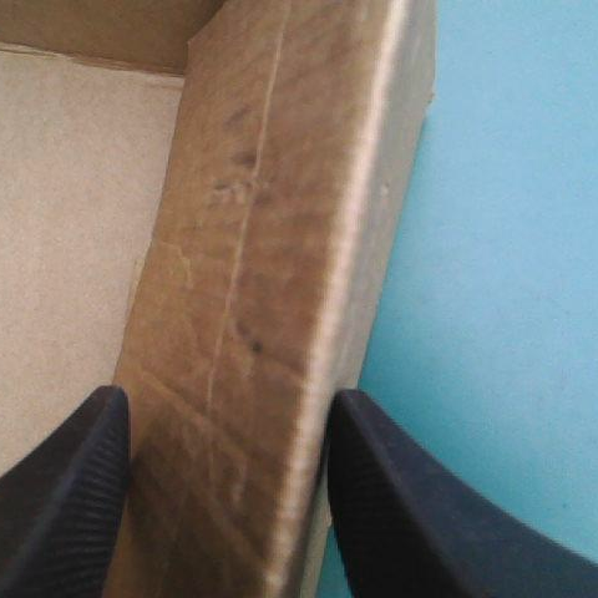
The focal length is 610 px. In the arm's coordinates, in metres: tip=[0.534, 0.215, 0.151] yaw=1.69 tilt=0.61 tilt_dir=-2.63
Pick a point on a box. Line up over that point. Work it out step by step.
Box: at (19, 261)
Spot straight below the gripper: (228, 431)
Offset right in the image ≈ -0.083 m
Offset up in the image ≈ 0.048 m
Image right, in the arm's axes = (cos(yaw), sin(yaw)) = (cos(1.69), sin(1.69)) = (-0.119, 0.993)
Image up, in the arm's axes = (-sin(yaw), cos(yaw)) = (-0.993, -0.119)
Move = offset right × image right + offset up × image up = -0.083 × (-0.119, 0.993) + 0.048 × (-0.993, -0.119) = (-0.038, -0.088) m
Target = tip + move = (0.534, 0.215) + (-0.038, -0.088) = (0.496, 0.127) m
Distance to move = √((-0.038)² + (-0.088)²) = 0.096 m
Lined up to begin with (within 0.02 m)? 0.096 ≥ 0.02, so no
